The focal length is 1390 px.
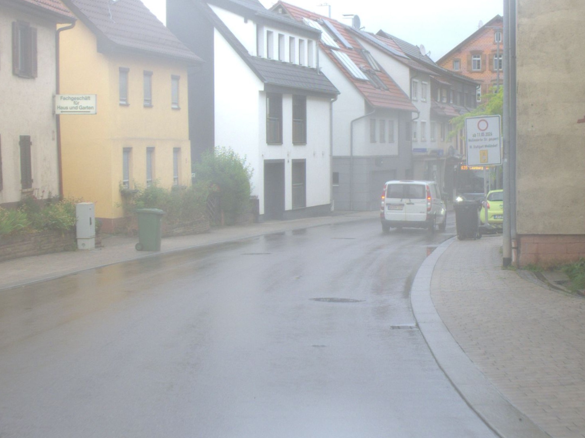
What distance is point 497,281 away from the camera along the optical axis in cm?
2337

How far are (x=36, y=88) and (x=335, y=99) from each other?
34.1m

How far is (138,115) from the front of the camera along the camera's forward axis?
42.4 meters

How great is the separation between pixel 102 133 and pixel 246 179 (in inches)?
467

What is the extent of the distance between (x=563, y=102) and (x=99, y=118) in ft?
61.3

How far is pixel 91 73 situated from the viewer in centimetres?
4123

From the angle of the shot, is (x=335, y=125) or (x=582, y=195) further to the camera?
(x=335, y=125)

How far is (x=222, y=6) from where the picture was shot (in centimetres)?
5725

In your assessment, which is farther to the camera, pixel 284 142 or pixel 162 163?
pixel 284 142

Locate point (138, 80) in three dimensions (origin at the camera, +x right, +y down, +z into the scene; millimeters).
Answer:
(-4730, -4246, 42505)

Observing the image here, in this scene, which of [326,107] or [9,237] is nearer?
[9,237]

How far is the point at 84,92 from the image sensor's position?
136ft

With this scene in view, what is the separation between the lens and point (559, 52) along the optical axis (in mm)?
26053

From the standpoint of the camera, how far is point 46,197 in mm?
32542

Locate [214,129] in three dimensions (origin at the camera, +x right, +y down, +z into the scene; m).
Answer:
(-3.22, -3.65, 56.81)

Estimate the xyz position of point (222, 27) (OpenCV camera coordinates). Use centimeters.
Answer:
(-285, -780, 5656)

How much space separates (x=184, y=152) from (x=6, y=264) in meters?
19.1

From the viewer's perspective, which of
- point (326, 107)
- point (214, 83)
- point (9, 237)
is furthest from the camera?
point (326, 107)

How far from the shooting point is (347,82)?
74.8 metres

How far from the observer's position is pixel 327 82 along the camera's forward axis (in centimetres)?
6436

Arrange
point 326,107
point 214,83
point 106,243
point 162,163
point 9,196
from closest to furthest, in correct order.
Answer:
point 9,196 < point 106,243 < point 162,163 < point 214,83 < point 326,107

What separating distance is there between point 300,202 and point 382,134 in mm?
16314

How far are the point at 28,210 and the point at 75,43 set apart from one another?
11.9m
